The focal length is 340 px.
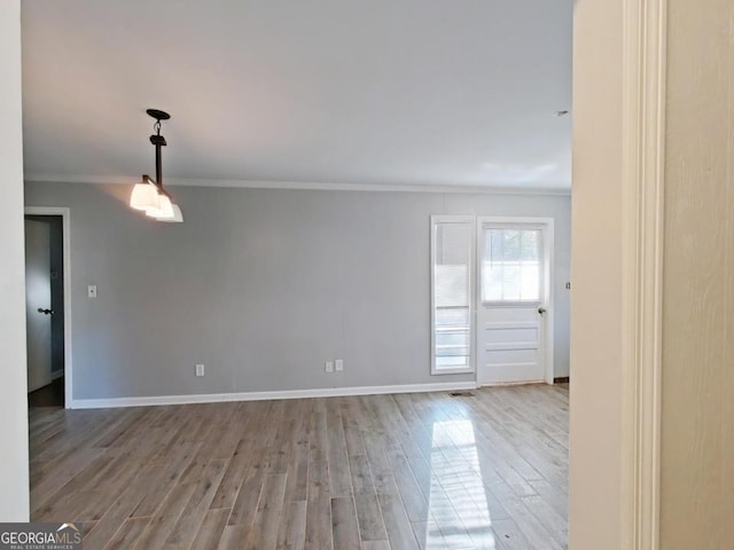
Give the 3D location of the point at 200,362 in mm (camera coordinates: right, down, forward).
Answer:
(-1892, 995, 3875)

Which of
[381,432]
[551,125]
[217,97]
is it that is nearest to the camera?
[217,97]

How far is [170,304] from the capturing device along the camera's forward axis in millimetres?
3852

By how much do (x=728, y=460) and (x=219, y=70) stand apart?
2.23 metres

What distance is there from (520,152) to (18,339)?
337cm

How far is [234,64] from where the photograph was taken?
1693mm

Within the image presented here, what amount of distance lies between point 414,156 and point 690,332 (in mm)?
2833

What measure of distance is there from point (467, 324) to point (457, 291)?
1.48 feet

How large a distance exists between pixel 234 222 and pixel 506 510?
364 cm

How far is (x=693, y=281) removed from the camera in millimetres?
522

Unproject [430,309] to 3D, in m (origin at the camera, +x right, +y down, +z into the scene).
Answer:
(0.79, 0.43, 4.25)

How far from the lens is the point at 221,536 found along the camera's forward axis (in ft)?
6.20

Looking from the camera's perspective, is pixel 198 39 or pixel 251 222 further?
pixel 251 222

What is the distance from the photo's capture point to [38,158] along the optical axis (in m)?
3.13

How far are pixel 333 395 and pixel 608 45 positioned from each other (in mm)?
4033

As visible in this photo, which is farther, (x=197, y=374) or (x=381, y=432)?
(x=197, y=374)

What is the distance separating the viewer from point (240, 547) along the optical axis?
182 centimetres

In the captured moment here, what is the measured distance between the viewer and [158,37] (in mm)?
1498

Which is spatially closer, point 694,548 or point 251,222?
point 694,548

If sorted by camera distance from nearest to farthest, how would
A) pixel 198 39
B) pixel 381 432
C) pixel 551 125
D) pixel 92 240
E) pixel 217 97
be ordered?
pixel 198 39, pixel 217 97, pixel 551 125, pixel 381 432, pixel 92 240

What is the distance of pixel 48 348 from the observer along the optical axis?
4652mm

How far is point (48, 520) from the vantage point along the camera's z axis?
2006 mm

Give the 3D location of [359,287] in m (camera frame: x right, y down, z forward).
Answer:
(-0.09, 0.15, 4.13)
